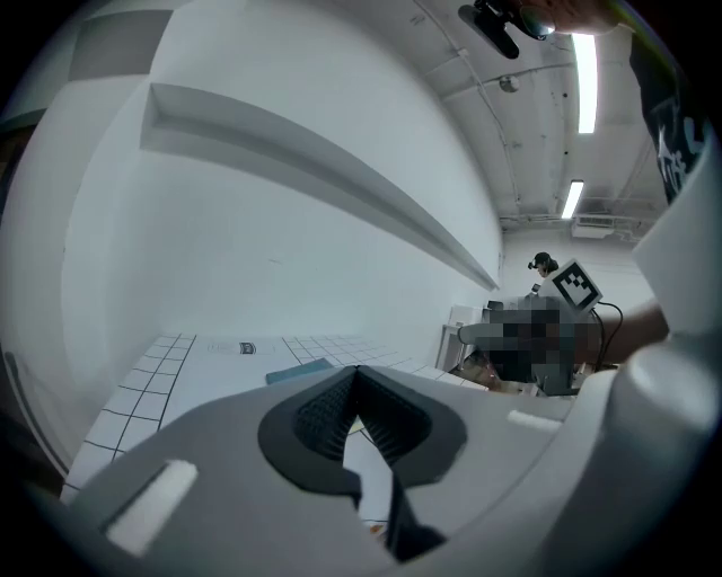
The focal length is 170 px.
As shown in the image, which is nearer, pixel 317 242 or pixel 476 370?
pixel 317 242

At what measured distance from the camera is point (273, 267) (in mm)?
567

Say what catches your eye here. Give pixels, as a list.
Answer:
- marker cube (575, 284)
- notebook (299, 371)

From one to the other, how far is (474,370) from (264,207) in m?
3.050

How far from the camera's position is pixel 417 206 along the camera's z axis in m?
0.861

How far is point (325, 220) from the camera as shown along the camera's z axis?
67.7 centimetres

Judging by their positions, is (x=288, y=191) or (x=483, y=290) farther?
(x=483, y=290)

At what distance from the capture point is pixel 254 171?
18.57 inches

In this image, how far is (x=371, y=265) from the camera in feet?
2.849

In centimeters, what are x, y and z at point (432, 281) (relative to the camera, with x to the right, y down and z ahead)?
(58.5, -4.3, 132.1)

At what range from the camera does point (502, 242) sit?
150.17 inches

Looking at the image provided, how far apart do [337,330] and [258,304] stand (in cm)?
36.8

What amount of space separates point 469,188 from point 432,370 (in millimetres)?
1960

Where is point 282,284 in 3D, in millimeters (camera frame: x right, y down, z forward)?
(-287, -7, 594)

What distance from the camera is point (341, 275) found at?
0.757 metres

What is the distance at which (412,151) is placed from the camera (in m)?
0.792

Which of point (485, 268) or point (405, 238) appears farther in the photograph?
point (485, 268)

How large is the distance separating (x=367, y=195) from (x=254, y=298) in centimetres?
69.6
